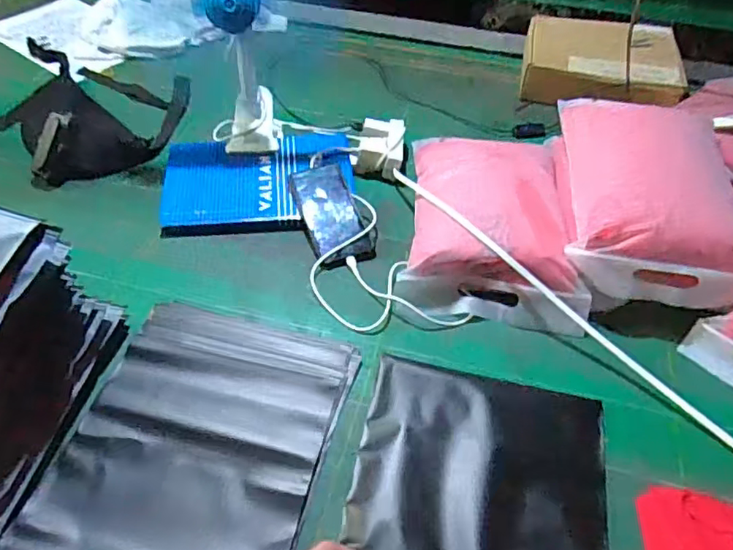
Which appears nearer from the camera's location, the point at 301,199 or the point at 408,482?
the point at 408,482

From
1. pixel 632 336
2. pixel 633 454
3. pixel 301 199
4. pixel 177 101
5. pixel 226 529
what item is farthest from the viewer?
pixel 177 101

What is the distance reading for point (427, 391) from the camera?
649mm

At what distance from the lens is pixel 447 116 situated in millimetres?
1037

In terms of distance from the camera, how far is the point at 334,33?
1.22 meters

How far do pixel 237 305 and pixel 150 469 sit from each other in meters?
0.23

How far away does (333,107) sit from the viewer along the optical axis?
3.395ft

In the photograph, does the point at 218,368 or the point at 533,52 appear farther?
the point at 533,52

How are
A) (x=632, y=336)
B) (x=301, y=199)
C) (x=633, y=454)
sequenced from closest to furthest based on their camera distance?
1. (x=633, y=454)
2. (x=632, y=336)
3. (x=301, y=199)

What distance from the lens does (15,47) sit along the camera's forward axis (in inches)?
42.78

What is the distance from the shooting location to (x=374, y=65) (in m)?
1.15

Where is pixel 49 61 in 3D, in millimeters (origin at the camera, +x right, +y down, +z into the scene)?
(-597, -402, 1064)

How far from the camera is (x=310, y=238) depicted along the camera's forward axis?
80.6 centimetres

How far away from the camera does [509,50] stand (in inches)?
48.37

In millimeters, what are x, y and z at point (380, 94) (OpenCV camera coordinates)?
(25, -335, 1080)

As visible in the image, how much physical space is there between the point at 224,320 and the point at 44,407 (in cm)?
22.4

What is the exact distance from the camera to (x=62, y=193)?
0.80 meters

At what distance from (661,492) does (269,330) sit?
1.516 ft

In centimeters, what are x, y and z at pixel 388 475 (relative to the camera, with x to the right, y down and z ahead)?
(2.2, 20.5, 59.2)

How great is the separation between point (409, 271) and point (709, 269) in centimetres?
35.4

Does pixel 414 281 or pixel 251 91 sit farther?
pixel 251 91

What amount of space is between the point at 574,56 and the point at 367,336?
0.64 m

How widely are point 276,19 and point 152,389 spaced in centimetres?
86.7
